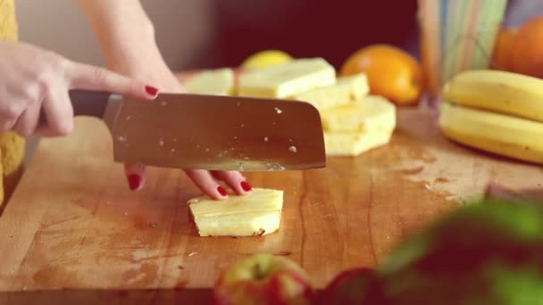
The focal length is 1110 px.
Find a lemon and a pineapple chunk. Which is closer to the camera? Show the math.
Lemon: pixel (266, 59), depth ≈ 127.2 cm
Pineapple chunk: pixel (287, 78), depth ≈ 108.9 cm
Comparison: 108.9 < 127.2
Closer: pineapple chunk
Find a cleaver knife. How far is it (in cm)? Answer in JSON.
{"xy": [209, 131], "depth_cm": 94.1}
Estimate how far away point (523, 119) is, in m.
1.024
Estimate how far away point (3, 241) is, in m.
0.902
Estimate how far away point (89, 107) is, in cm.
96.4
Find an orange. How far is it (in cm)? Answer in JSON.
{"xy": [388, 72], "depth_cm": 119.1}
